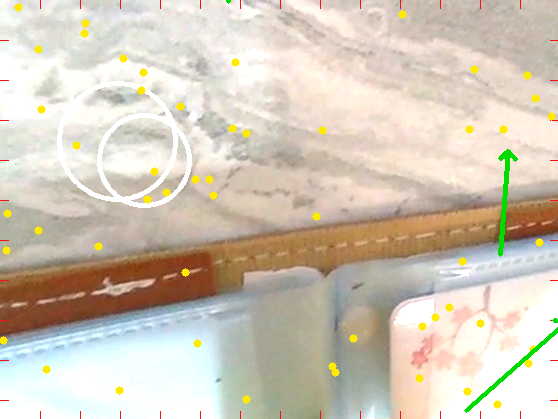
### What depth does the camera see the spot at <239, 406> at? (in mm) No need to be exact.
83

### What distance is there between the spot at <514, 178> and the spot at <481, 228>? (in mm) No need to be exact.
9

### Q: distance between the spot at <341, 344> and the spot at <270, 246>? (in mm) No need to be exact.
18

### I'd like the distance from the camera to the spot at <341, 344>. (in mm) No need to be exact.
85

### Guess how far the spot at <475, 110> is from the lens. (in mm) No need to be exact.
83

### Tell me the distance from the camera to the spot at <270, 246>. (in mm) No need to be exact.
82

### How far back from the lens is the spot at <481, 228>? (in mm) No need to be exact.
89

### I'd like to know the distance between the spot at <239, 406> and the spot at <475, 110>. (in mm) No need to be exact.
55

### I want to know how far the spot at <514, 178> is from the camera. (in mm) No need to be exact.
88

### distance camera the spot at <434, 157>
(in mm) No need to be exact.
84

